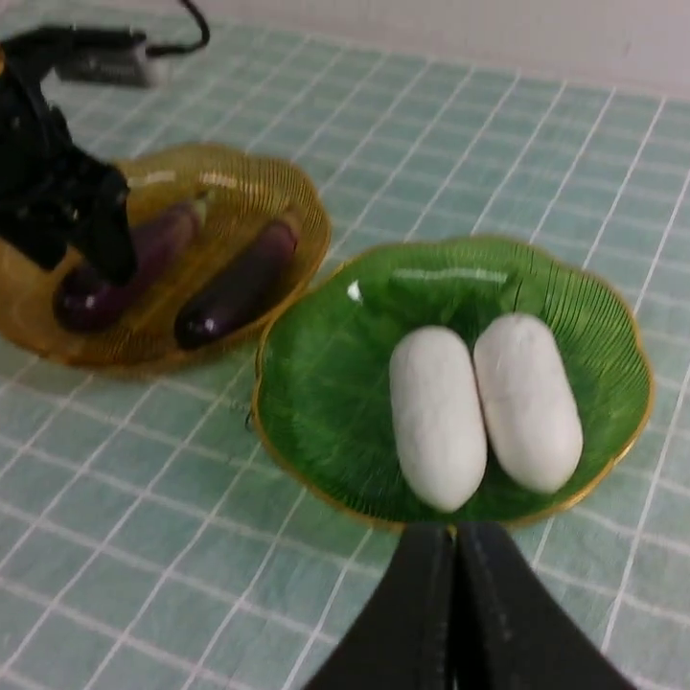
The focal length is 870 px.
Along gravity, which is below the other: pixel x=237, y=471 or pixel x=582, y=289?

Pixel x=237, y=471

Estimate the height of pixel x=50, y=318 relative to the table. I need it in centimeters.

About 2.5 centimeters

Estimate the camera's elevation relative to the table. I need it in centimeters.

About 43.1 centimeters

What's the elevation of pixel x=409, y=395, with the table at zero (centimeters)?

About 5.1 centimeters

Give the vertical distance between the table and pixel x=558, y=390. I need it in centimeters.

About 4.8 centimeters

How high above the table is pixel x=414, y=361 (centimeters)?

About 5.2 centimeters

